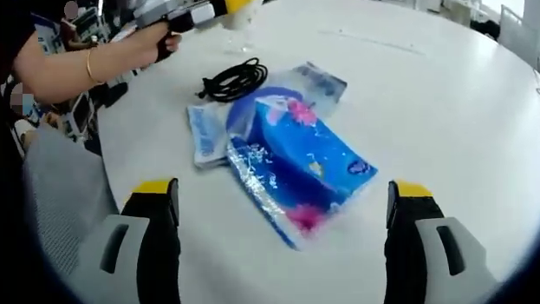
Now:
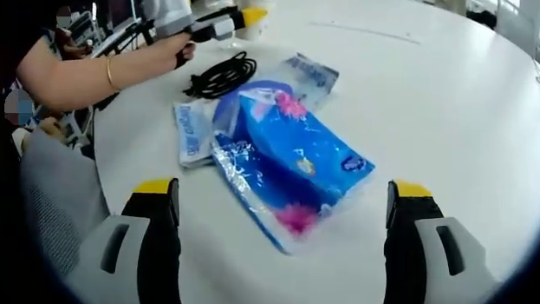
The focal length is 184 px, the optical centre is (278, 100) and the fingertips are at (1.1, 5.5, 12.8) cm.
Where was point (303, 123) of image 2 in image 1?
[314, 129]
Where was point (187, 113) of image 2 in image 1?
[200, 115]
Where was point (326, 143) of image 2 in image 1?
[334, 149]
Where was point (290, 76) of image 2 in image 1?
[300, 83]
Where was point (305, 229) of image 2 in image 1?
[314, 227]
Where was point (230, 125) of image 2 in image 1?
[245, 129]
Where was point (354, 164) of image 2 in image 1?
[359, 168]
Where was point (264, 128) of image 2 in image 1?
[278, 132]
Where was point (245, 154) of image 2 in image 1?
[259, 156]
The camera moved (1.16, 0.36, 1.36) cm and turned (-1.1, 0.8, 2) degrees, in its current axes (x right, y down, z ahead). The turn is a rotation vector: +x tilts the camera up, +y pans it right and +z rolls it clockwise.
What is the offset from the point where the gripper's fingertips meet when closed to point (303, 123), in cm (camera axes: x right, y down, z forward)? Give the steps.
Same point in image 1: (314, 129)
Lens distortion: small
Without the rotation = (314, 129) rotated by (1.1, -0.8, -2) degrees = (312, 124)
Shift in x = 312 - 303 = 9 px, too small to triangulate
Depth ≈ 17.9 cm
Right of the camera = (x - centre x) * depth / focal length = (303 - 278) * 17.9 / 184 = 2.4 cm
Down from the camera = (y - centre y) * depth / focal length = (123 - 100) * 17.9 / 184 = 2.2 cm
From the fingertips = (right, down, depth) - fingertips = (2.4, 2.2, 17.9) - (1.1, 5.5, 12.8) = (1.3, -3.3, 5.1) cm
Would closing now pinch that exact spot? no
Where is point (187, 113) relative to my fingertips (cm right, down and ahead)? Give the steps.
Same point in image 1: (200, 115)
Lens distortion: too large to triangulate
Depth ≈ 23.0 cm
Right of the camera ≈ -12.5 cm
Down from the camera ≈ 1.8 cm
From the fingertips = (right, down, depth) - fingertips = (-12.5, 1.8, 23.0) - (1.1, 5.5, 12.8) = (-13.6, -3.7, 10.2) cm
Would closing now pinch that exact spot? no
